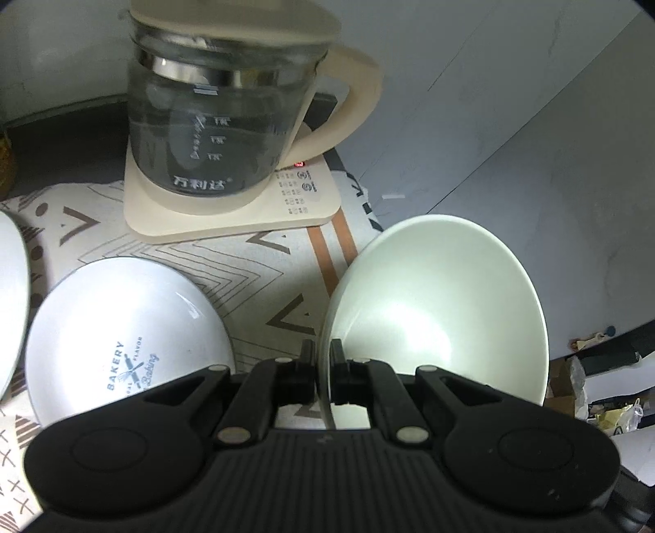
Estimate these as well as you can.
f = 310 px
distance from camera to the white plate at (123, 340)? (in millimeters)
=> Roughly 202mm.
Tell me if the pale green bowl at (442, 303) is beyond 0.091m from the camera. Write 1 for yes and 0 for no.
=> 1
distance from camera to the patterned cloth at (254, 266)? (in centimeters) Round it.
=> Roughly 28cm.
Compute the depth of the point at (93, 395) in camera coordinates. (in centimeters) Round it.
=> Roughly 17cm.
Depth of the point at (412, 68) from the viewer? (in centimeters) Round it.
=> Roughly 37cm.
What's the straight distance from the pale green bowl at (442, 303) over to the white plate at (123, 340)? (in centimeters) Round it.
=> Roughly 24cm.
